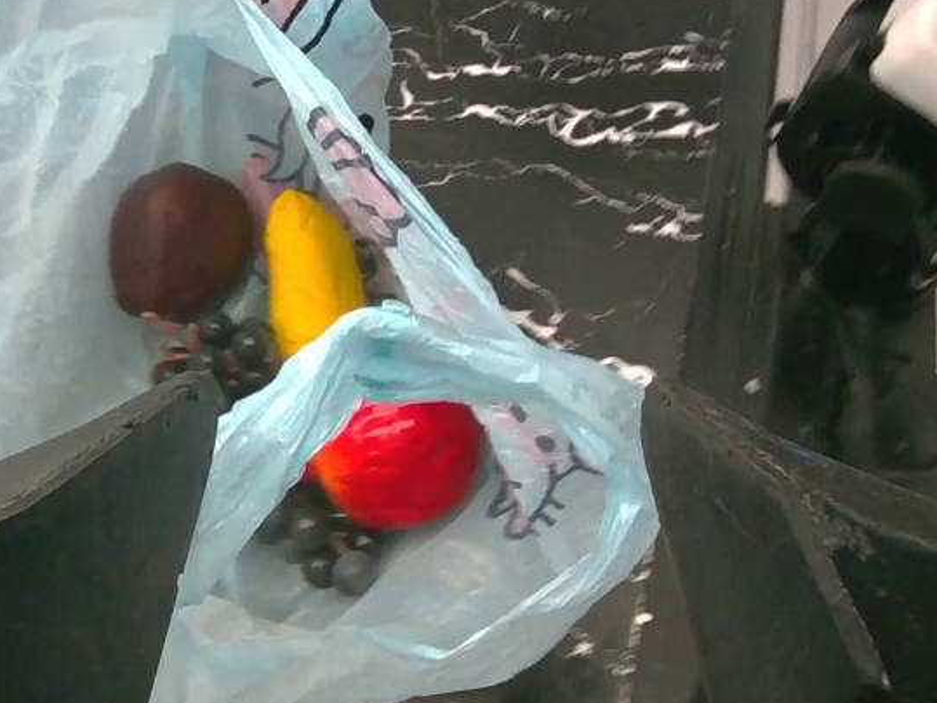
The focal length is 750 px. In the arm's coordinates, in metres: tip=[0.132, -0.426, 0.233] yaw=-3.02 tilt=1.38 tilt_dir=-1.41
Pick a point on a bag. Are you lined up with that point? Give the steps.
Bag: pixel (18, 40)
Going straight down, the gripper lands at: (516, 572)
Error right in the picture ≈ -0.136 m
Error up in the picture ≈ 0.133 m
Picture right, in the arm's axes = (cos(yaw), sin(yaw)) = (cos(-3.02), sin(-3.02)) = (-0.993, -0.121)
Picture up, in the arm's axes = (-sin(yaw), cos(yaw)) = (0.121, -0.993)
Move = error right × picture right + error up × picture up = -0.136 × (-0.993, -0.121) + 0.133 × (0.121, -0.993) = (0.151, -0.116) m
Goal = tip + move = (0.132, -0.426) + (0.151, -0.116) = (0.283, -0.542) m
Length of the move = √(0.151² + (-0.116)²) = 0.190 m
Lined up (within 0.02 m)? 0.190 ≥ 0.02, so no
